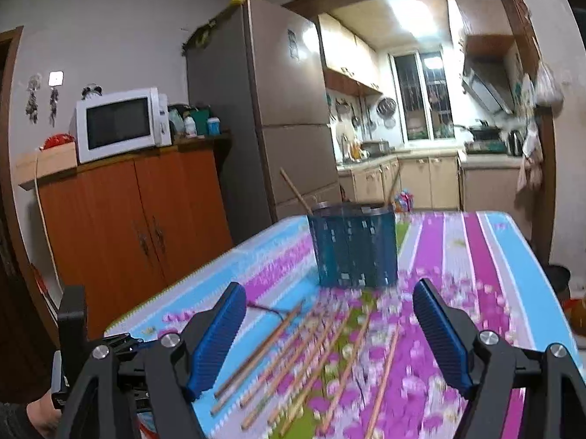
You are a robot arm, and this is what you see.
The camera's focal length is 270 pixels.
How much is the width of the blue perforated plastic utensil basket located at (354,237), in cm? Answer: ~13.8 cm
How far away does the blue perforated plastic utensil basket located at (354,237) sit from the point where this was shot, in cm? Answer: ~41.5 cm
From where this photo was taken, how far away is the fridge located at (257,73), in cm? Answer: ~99.2 cm
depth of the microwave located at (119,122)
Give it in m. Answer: ~0.699 m
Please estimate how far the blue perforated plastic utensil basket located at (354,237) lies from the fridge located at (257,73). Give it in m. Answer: ~0.936 m
